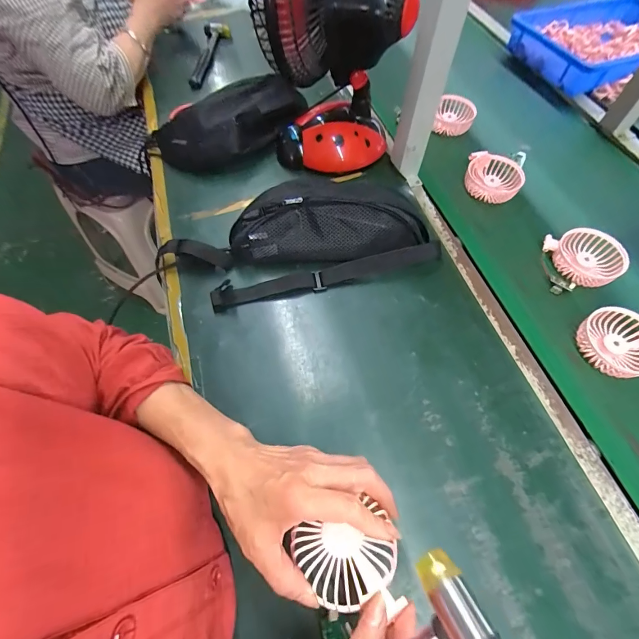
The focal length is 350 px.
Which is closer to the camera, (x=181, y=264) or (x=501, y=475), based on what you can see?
(x=501, y=475)

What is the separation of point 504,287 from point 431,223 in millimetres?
144

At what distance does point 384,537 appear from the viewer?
0.890 feet

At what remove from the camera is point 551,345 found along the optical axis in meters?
0.485

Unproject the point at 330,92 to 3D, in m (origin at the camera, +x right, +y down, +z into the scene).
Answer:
(0.018, -0.371, 0.570)

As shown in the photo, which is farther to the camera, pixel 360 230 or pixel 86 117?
pixel 86 117

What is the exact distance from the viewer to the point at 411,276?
48.9cm

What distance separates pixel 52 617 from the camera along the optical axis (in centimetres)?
18.2

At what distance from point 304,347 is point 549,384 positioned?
304 millimetres

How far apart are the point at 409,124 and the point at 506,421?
0.423 m

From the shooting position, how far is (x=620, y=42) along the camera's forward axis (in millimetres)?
775

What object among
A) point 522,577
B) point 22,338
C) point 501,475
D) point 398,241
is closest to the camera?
point 22,338

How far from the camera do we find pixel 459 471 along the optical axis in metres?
0.380

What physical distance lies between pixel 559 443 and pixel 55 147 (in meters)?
1.081

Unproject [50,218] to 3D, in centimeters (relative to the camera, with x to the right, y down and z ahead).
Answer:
(-103.7, -38.8, 134.4)

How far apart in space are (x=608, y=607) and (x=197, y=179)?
0.759m

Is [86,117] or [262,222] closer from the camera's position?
[262,222]

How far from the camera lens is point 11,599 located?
0.562ft

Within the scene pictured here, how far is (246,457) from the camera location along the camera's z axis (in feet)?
0.969

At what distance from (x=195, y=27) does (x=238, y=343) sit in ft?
2.694

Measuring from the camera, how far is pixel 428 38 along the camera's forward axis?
420mm

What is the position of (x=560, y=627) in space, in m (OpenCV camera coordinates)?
(0.217, 0.278, 0.314)

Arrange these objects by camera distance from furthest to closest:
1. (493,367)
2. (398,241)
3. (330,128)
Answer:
(330,128)
(398,241)
(493,367)
